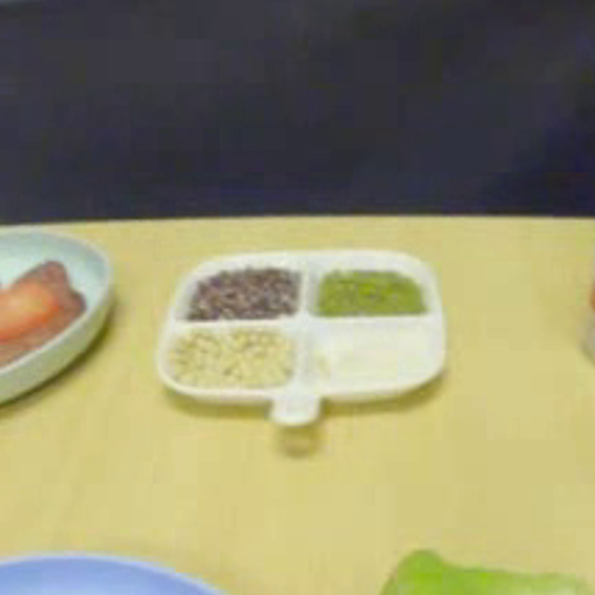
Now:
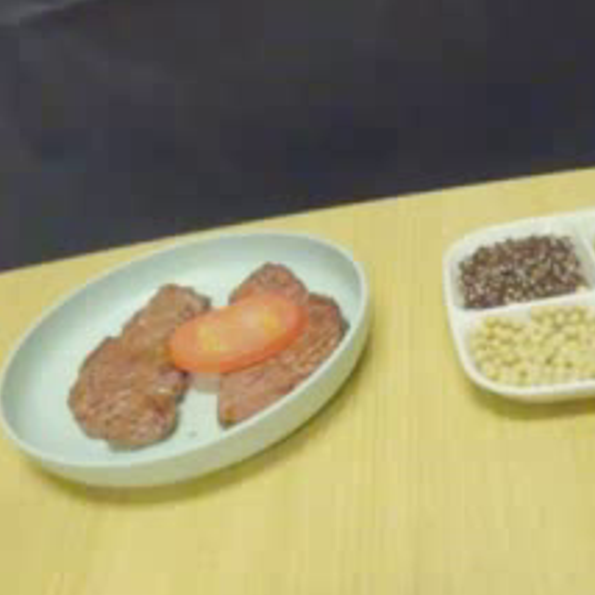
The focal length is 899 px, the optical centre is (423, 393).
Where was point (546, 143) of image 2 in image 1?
[340, 187]
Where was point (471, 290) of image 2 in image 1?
[195, 305]
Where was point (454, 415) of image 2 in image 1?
[144, 403]
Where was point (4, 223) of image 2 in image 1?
out of view
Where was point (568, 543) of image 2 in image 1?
[172, 513]
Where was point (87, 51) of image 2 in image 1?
out of view
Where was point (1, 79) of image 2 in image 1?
out of view
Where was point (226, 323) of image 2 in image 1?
out of view
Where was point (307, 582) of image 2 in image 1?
out of view
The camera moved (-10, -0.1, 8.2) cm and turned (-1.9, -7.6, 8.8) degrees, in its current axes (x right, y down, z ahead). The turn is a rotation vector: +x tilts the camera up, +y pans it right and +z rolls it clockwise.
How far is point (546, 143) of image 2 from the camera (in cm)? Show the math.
Same point in image 1: (340, 187)
Lens distortion: too large to triangulate
Estimated depth ≈ 67.8 cm
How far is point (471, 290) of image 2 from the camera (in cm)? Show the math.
Same point in image 1: (195, 305)
Lens distortion: too large to triangulate
Estimated depth ≈ 44.9 cm
